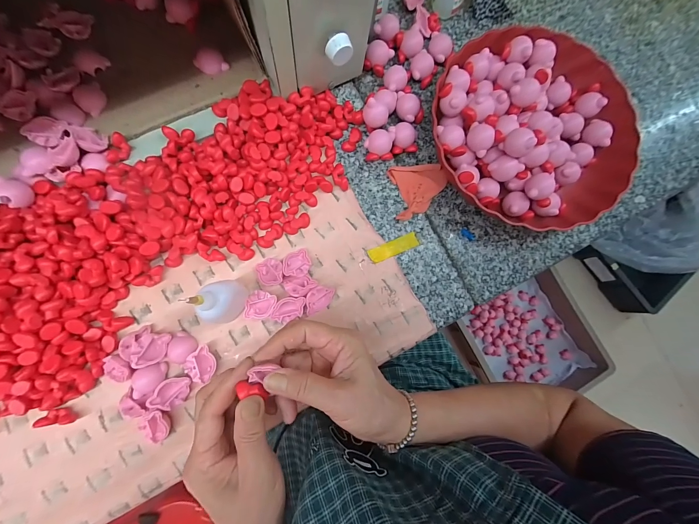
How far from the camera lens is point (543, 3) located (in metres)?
0.435

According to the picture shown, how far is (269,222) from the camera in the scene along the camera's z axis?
0.325 metres

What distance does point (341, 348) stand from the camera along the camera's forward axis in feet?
0.801

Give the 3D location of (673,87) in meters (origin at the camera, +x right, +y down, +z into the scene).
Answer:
(0.487, -0.263, 0.442)

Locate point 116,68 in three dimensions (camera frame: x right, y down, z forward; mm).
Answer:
(-259, -214, 325)

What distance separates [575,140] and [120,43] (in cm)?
55.9

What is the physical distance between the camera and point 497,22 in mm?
415

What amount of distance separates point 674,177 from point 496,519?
0.517 metres

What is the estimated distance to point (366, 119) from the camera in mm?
341

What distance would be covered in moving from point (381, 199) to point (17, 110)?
1.268 ft

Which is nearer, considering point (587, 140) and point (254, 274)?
point (254, 274)

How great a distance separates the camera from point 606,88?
37.0 centimetres

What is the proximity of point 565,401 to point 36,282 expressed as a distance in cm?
51.0

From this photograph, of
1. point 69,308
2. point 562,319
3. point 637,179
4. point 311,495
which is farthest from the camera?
point 562,319

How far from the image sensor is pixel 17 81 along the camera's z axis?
298 millimetres

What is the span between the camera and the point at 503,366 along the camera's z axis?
1097 millimetres

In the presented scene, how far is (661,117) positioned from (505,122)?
0.289m

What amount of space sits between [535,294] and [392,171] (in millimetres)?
1052

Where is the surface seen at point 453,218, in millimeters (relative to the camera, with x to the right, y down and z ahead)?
(130, -54, 367)

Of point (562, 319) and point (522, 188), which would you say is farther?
point (562, 319)

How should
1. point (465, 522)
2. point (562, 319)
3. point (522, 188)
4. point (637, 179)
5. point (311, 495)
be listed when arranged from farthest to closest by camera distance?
1. point (562, 319)
2. point (637, 179)
3. point (522, 188)
4. point (311, 495)
5. point (465, 522)

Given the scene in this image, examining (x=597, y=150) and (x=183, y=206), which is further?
(x=597, y=150)

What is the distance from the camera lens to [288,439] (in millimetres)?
318
